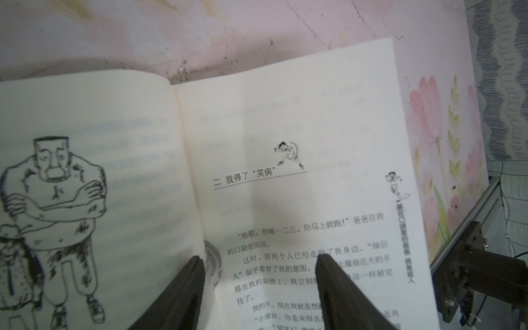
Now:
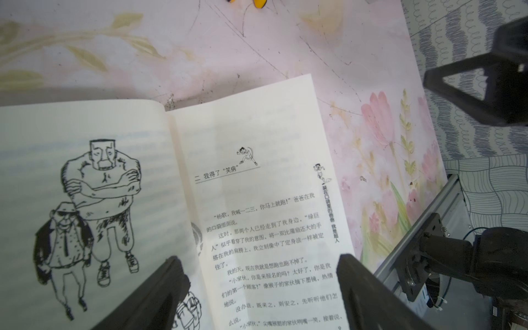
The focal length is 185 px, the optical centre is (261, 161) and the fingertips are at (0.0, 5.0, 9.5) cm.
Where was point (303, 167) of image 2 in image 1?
[371, 175]
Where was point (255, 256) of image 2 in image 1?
[293, 292]
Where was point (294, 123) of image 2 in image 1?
[360, 110]
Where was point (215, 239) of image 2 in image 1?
[239, 265]
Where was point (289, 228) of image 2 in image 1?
[343, 259]
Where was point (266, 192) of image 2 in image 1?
[314, 208]
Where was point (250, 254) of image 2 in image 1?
[285, 288]
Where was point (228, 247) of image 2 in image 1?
[255, 275]
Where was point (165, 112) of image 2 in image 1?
[171, 88]
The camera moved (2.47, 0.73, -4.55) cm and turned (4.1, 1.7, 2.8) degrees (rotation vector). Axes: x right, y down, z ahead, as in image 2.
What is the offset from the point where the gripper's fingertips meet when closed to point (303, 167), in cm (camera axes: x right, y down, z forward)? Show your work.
In image 1: (371, 175)
Lens distortion: small
With the camera's turn undone = (371, 175) rotated by (-4.1, -1.7, -2.8) degrees = (365, 183)
Disparity in x = 365 - 303 = 62 px
Pixels from centre = 365 - 261 = 104 px
Depth = (focal length × move right - pixels from centre × move ahead) / disparity = (185 × 2.47 - 104 × (-4.55)) / 62 = (456.95 - (-473.2)) / 62 = 930.15 / 62 = 15.0 cm
Right of the camera = (x - centre x) × depth / focal length = (303 - 261) × 15.0 / 185 = 3.4 cm
Down from the camera = (y - centre y) × depth / focal length = (167 - 161) × 15.0 / 185 = 0.5 cm
Offset = (right, down, depth) - fingertips = (3.4, 0.5, 15.0) - (0.0, 5.0, 9.5) = (3.4, -4.5, 5.5) cm
Would closing now pinch that exact spot? no
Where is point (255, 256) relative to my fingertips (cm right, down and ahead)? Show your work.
In image 1: (293, 292)
Lens distortion: small
With the camera's turn undone = (293, 292) rotated by (-4.1, -1.7, -2.8) degrees = (296, 310)
Disparity in y = 310 - 256 = 54 px
Pixels from centre = 310 - 161 = 149 px
Depth = (focal length × move down - pixels from centre × move ahead) / disparity = (185 × 0.73 - 149 × (-4.55)) / 54 = (135.05 - (-677.95)) / 54 = 813 / 54 = 15.1 cm
Right of the camera ≈ -0.4 cm
Down from the camera ≈ 7.3 cm
Offset = (right, down, depth) - fingertips = (-0.4, 7.3, 15.1) - (0.0, 5.0, 9.5) = (-0.4, 2.3, 5.6) cm
Would closing now pinch that exact spot? no
